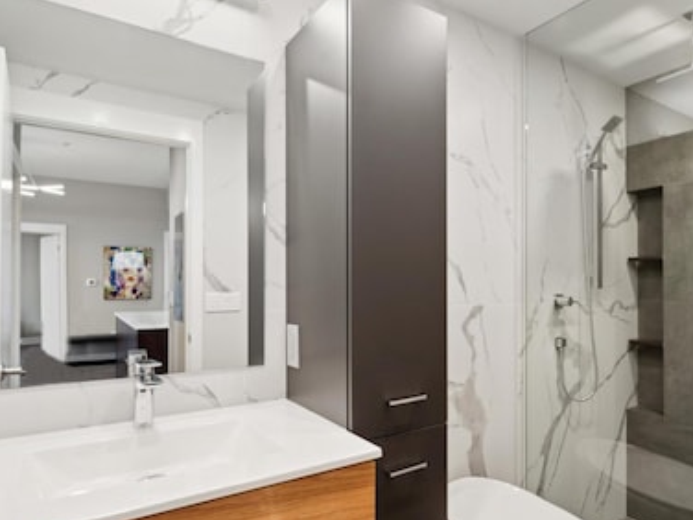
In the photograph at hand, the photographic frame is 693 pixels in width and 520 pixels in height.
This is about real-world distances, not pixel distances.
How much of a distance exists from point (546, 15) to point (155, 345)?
2.00 metres

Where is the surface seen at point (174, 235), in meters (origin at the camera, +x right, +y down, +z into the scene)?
(-0.50, -0.07, 1.53)

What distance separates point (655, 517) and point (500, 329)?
3.04 feet

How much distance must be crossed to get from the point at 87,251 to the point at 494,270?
4.92ft

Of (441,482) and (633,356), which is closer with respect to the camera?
(441,482)

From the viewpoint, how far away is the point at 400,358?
137 cm

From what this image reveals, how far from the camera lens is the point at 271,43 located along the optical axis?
165 cm

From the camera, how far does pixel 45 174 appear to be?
4.60 feet

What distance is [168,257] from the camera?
59.9 inches

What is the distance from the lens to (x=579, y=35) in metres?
1.99

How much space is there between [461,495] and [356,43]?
5.24ft

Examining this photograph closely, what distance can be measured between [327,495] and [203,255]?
82cm

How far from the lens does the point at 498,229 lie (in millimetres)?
2097

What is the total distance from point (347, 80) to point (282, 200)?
459 mm

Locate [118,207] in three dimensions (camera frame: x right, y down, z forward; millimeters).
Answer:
(-634, -144, 1490)

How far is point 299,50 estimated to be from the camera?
159cm

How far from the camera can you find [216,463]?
1.27 m

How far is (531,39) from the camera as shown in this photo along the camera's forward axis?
218 cm

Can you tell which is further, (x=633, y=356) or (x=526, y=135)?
(x=526, y=135)

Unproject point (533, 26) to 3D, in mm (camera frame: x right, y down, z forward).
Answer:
(846, -1035, 2140)

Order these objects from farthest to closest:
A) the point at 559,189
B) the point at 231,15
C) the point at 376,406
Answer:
the point at 559,189
the point at 231,15
the point at 376,406

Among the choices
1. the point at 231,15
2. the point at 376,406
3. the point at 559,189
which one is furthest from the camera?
the point at 559,189

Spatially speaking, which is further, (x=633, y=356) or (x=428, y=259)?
(x=633, y=356)
